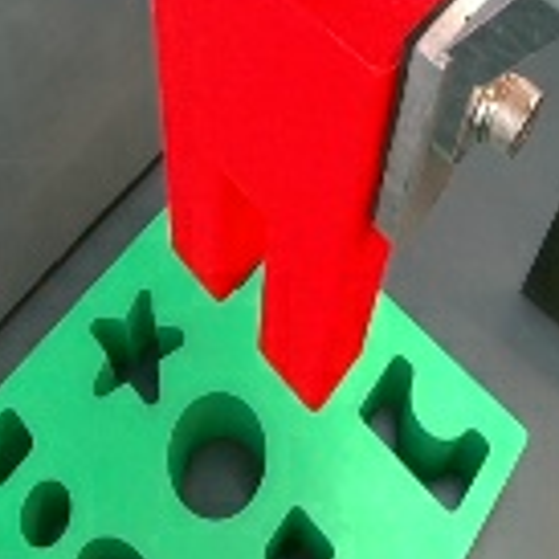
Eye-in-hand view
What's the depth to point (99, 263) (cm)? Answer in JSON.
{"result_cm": 44.5}
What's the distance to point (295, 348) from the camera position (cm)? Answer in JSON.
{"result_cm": 18.2}
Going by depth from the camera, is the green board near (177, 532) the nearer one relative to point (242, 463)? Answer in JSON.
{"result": true}
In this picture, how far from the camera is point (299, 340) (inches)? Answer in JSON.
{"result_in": 7.0}
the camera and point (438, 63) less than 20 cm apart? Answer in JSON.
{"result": true}
